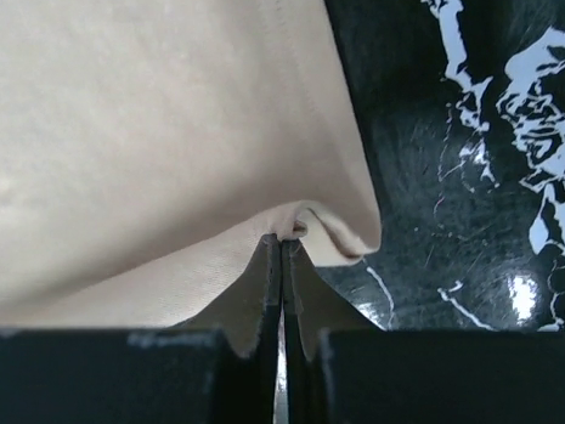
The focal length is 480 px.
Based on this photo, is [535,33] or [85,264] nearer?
[535,33]

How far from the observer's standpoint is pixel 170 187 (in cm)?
20.7

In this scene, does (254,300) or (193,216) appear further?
(193,216)

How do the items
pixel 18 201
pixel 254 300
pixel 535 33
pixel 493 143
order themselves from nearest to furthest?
pixel 254 300
pixel 535 33
pixel 493 143
pixel 18 201

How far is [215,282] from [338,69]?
4.05 inches

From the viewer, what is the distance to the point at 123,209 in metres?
0.219

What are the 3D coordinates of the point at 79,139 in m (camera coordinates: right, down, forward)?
(-0.089, -0.032, 0.207)

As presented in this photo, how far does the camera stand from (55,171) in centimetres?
21.9

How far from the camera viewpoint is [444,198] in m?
0.182

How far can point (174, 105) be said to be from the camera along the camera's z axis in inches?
7.38

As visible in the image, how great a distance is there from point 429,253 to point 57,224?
175mm

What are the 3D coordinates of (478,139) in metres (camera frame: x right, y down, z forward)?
(0.069, -0.026, 0.166)

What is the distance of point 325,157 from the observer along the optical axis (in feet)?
0.601

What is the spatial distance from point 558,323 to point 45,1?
244 mm

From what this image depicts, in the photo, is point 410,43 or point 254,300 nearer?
point 254,300

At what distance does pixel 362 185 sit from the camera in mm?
187

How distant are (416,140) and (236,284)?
9.9cm

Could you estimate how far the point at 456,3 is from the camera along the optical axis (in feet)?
0.475

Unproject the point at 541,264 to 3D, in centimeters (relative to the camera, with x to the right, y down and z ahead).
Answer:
(10.2, 2.0, 18.7)

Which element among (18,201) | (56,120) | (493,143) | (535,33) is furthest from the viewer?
(18,201)

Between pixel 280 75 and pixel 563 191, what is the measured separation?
11.0 centimetres

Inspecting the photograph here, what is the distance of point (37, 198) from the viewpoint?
0.751 ft

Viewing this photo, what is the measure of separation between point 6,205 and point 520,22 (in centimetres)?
23.7
